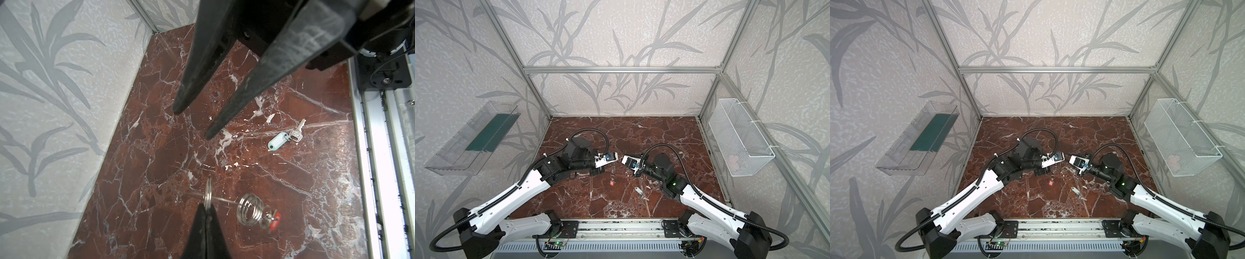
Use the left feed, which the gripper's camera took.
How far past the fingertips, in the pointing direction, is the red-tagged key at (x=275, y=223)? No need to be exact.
Something like 0.11 meters.
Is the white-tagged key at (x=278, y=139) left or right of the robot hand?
That's right.
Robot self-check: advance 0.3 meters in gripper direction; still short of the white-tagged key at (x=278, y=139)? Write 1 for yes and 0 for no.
0
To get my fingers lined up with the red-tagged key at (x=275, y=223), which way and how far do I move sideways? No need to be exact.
Just about 0.13 meters to the right.
